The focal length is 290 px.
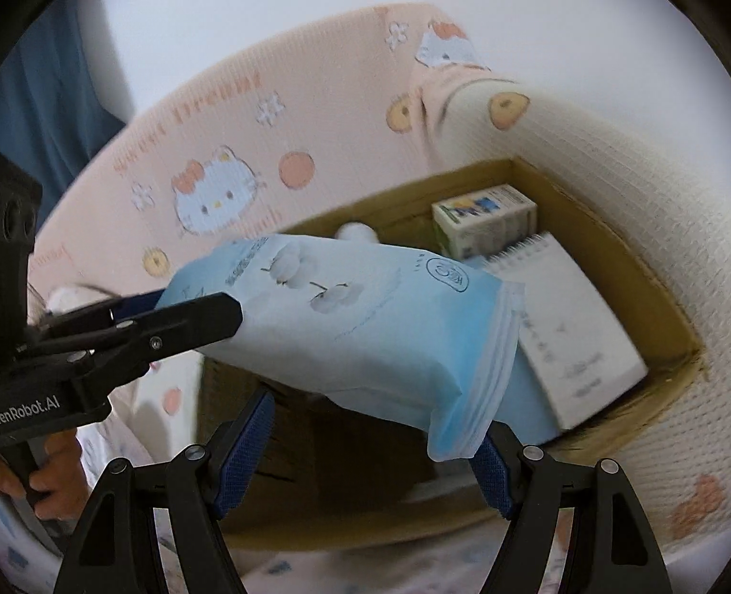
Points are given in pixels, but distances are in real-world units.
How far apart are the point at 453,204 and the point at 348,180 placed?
296 millimetres

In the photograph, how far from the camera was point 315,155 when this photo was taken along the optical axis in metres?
0.466

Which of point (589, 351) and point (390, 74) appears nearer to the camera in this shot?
point (589, 351)

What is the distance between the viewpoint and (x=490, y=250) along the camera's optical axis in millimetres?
231

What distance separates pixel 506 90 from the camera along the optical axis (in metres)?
0.232

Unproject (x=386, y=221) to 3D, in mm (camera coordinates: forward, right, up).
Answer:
(257, 19, 67)

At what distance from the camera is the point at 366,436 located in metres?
0.260

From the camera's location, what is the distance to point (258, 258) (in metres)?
0.129

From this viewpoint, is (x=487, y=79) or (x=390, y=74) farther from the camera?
(x=390, y=74)

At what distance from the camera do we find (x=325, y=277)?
0.119 metres

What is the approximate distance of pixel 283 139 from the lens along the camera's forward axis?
44.5 centimetres

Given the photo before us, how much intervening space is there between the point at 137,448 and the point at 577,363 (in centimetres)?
59.9

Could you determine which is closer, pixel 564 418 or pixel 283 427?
pixel 564 418

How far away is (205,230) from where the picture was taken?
1.650 ft

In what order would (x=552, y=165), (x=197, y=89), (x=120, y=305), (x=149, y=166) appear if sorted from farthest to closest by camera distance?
(x=149, y=166) > (x=197, y=89) > (x=552, y=165) > (x=120, y=305)

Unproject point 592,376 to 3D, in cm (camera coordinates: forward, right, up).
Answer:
(13.0, 13.5, -4.4)

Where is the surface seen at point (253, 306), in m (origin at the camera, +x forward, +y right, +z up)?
(0.112, -0.045, -0.003)

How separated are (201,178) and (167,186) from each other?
0.075 metres

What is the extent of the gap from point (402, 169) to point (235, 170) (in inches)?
11.79

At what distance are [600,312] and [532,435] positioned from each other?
90mm

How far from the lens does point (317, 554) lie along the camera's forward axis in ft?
0.683

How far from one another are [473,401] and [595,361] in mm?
118

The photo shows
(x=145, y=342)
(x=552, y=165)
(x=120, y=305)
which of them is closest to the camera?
(x=145, y=342)
